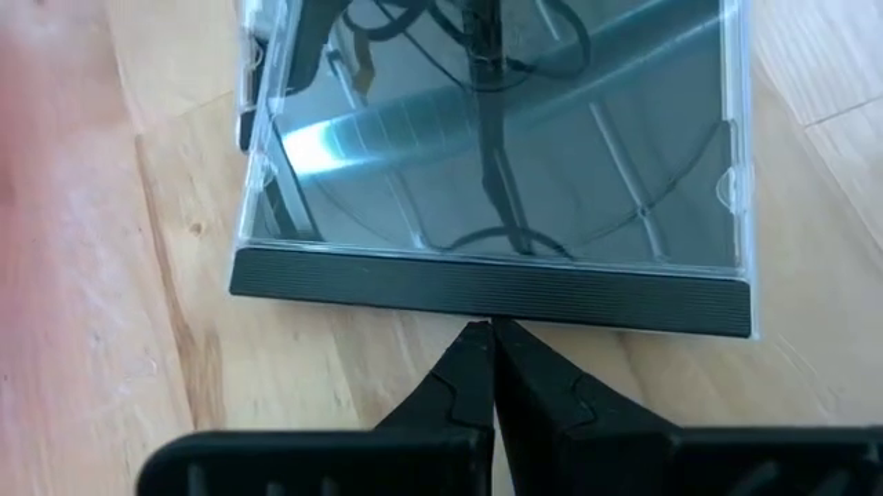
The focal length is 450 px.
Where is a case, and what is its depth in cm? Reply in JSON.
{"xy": [501, 157], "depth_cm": 12.2}
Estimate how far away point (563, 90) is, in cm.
12.2
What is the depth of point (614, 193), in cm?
11.5
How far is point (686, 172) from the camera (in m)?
0.11
